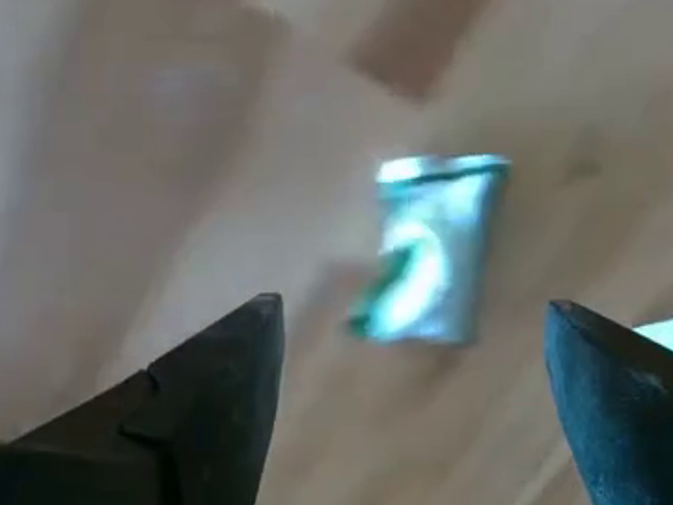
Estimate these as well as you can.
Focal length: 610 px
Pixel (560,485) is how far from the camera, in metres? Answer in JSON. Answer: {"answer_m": 0.168}
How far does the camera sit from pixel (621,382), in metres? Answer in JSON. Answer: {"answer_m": 0.084}
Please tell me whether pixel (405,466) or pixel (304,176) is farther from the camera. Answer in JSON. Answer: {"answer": "pixel (405,466)"}
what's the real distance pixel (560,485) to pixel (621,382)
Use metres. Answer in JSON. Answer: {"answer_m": 0.098}
